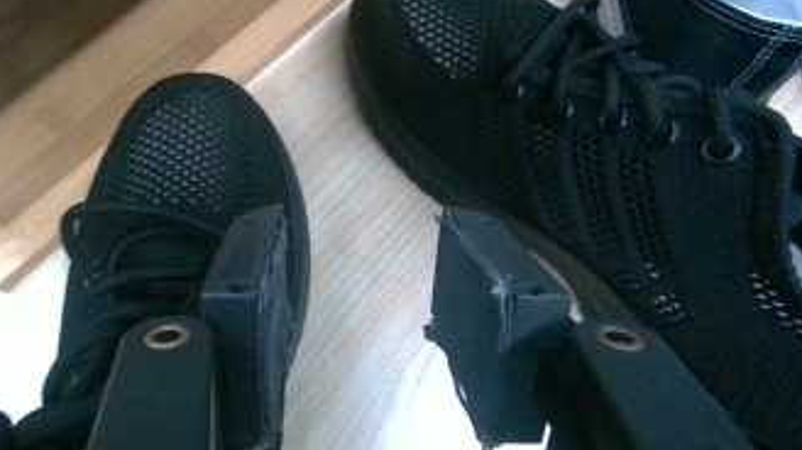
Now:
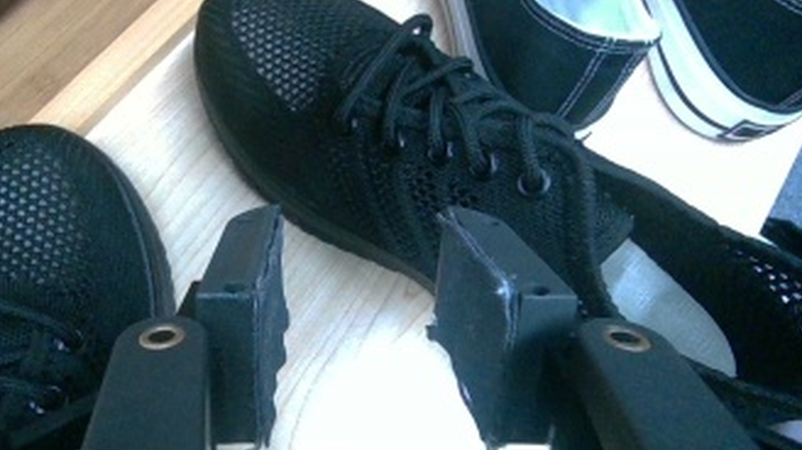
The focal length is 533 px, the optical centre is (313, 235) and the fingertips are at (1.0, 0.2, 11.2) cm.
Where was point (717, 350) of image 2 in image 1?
out of view
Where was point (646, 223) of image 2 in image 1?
out of view
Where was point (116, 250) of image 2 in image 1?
[267, 194]
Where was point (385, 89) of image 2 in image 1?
[554, 59]
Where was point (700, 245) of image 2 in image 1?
out of view
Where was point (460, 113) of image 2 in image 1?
[643, 81]
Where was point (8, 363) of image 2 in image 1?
[187, 275]
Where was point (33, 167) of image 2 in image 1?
[199, 112]
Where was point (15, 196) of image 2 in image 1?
[184, 137]
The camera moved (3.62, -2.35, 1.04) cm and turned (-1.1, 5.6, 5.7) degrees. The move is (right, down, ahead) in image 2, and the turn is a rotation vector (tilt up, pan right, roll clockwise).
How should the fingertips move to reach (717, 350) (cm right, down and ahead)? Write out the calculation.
Same point in image 1: out of view, so can't triangulate
Estimated depth ≈ 20.5 cm
Right of the camera ≈ 15.7 cm
Down from the camera ≈ 4.5 cm
Offset = (right, down, depth) - fingertips = (15.7, 4.5, 20.5) - (1.0, 0.2, 11.2) = (14.7, 4.3, 9.3) cm
Would closing now pinch that exact spot? no
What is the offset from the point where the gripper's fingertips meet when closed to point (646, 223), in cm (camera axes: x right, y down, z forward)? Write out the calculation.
Same point in image 1: out of view, so can't triangulate
Estimated depth ≈ 18.1 cm
Right of the camera = (x - centre x) · depth / focal length = (646 - 313) · 18.1 / 533 = 11.3 cm
Down from the camera = (y - centre y) · depth / focal length = (223 - 235) · 18.1 / 533 = -0.4 cm
Offset = (right, down, depth) - fingertips = (11.3, -0.4, 18.1) - (1.0, 0.2, 11.2) = (10.3, -0.6, 6.9) cm
Would closing now pinch that exact spot? no
